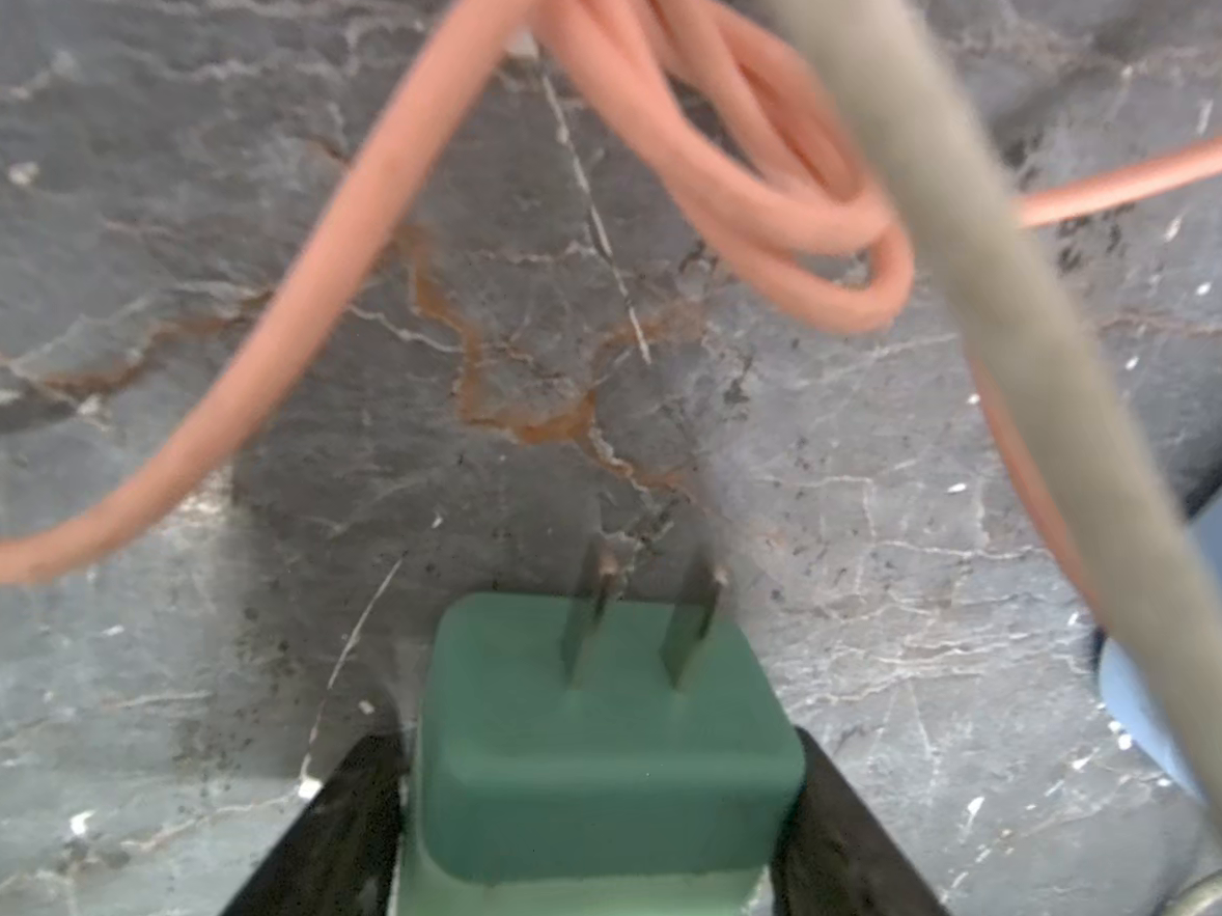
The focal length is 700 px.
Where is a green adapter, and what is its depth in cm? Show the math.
Position in the image: (607, 776)
Endpoints: (412, 781), (783, 826)
Apparent span = sqrt((783 - 412)^2 + (826 - 781)^2) = 374 px
Actual span: about 3.9 cm
Distance = focal length * actual span / apparent span = 700 * 3.9 / 374 = 7.3 cm
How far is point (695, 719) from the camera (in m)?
0.08
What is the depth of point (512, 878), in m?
0.07
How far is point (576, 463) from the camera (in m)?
0.09
